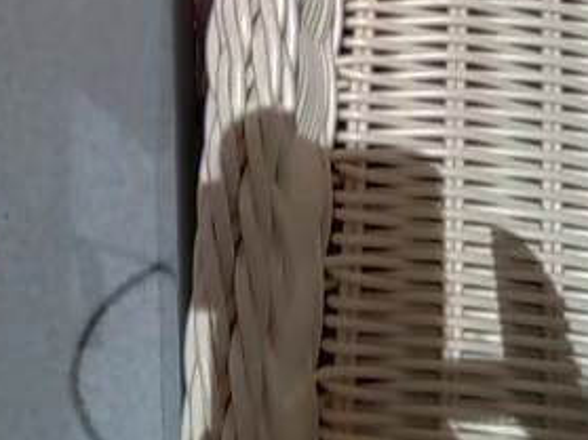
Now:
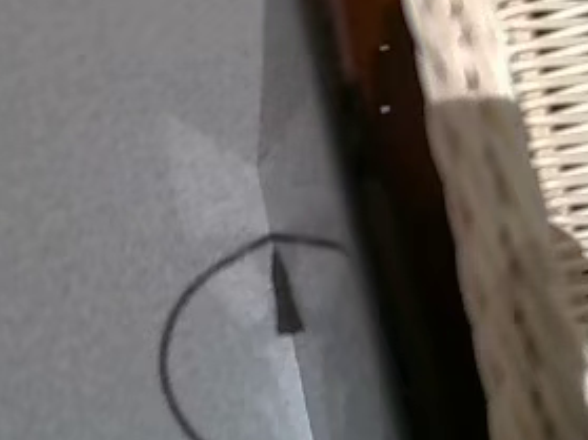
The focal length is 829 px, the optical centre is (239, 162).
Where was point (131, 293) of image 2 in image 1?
[7, 263]
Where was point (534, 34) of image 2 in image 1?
[386, 17]
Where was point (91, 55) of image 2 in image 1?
[11, 17]
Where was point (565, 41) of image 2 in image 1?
[416, 29]
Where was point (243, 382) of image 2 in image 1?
[105, 370]
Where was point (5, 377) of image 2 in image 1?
out of view
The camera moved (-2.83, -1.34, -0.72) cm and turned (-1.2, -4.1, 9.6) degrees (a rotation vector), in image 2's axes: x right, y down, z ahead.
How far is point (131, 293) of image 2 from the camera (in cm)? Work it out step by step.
Same point in image 1: (7, 263)
Lens distortion: small
Corrected for the turn = (7, 263) rotated by (1.2, 4.1, -9.6) degrees = (88, 276)
Disparity in x = 88 - 131 = -43 px
Pixels from centre = 88 - 239 = -151 px
Depth = (focal length × move right - pixels from centre × move ahead) / disparity = (829 × (-2.83) - (-151) × (-0.72)) / (-43) = (-2346.07 - 108.72) / (-43) = -2454.79 / (-43) = 57.1 cm
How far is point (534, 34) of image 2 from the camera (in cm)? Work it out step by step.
Same point in image 1: (386, 17)
Lens distortion: small
Corrected for the turn = (386, 17) rotated by (1.2, 4.1, -9.6) degrees = (420, -31)
Disparity in x = 420 - 534 = -114 px
Pixels from centre = 420 - 239 = 181 px
Depth = (focal length × move right - pixels from centre × move ahead) / disparity = (829 × (-2.83) - 181 × (-0.72)) / (-114) = (-2346.07 - (-130.32)) / (-114) = -2215.75 / (-114) = 19.4 cm
